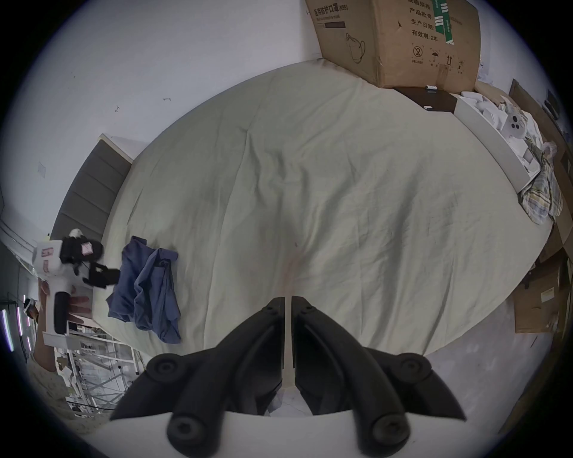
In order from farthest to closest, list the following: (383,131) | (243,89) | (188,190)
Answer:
(243,89) > (188,190) > (383,131)

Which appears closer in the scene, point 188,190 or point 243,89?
point 188,190

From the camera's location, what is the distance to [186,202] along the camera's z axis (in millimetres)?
348

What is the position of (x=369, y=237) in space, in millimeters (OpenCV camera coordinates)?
(108, 10, 206)

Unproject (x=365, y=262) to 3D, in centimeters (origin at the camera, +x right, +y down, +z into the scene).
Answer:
(9.9, 4.1, 19.5)

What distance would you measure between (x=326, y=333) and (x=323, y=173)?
0.803 feet

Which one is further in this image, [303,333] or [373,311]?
[373,311]

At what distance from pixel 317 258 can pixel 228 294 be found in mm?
140

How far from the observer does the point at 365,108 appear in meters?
0.308

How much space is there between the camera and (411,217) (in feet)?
0.640

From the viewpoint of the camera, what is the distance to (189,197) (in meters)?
0.352

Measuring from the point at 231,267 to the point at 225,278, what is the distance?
20mm

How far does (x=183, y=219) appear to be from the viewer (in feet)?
1.072

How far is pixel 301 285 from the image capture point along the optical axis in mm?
207

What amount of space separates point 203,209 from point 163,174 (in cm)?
34.0

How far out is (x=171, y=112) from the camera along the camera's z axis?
0.740 meters

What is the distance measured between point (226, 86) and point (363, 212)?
1.043m

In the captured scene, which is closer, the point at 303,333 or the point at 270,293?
the point at 303,333

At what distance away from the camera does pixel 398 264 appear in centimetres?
17.9

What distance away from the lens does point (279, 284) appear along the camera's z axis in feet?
0.706

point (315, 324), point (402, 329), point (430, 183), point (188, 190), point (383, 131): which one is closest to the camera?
point (315, 324)

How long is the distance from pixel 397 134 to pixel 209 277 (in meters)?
0.435

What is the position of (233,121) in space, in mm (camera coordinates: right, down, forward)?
(-165, -337, 446)
